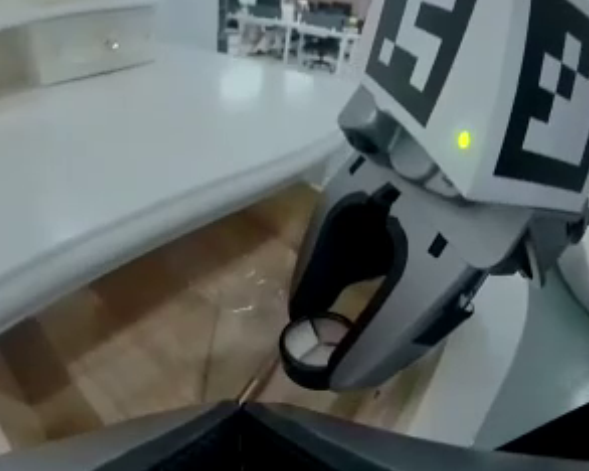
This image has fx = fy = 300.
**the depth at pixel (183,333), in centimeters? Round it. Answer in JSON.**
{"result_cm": 25}

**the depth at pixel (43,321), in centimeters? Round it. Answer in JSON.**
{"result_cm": 21}

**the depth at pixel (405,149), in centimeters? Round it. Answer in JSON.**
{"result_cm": 13}

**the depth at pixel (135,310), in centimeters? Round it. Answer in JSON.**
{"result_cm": 25}

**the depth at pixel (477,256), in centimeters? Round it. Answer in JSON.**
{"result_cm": 10}

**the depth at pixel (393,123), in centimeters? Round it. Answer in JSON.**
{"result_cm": 13}

